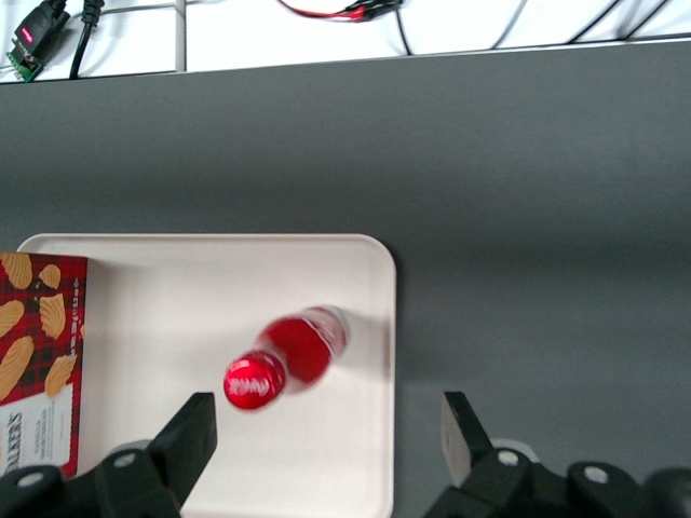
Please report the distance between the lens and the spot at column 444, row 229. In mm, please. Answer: 376 millimeters
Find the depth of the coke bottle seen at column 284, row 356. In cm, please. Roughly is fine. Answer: 23 centimeters
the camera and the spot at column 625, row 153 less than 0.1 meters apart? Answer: nope
